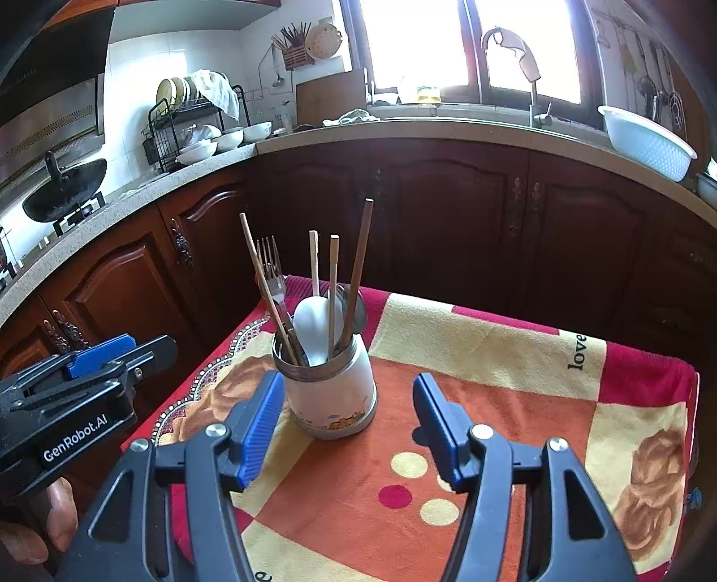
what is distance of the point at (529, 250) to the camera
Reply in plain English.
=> Estimated at 56.9cm.
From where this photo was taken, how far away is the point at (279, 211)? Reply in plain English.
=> The depth is 91.3cm.
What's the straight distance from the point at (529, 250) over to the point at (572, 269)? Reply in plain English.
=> It comes to 13.6cm.
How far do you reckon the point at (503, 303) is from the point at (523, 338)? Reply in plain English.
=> Just about 45.0cm.
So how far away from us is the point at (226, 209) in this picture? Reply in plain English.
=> Estimated at 77.6cm.
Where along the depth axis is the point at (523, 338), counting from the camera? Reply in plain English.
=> Around 30.4cm.
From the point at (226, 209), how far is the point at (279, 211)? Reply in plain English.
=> Close to 20.1cm.
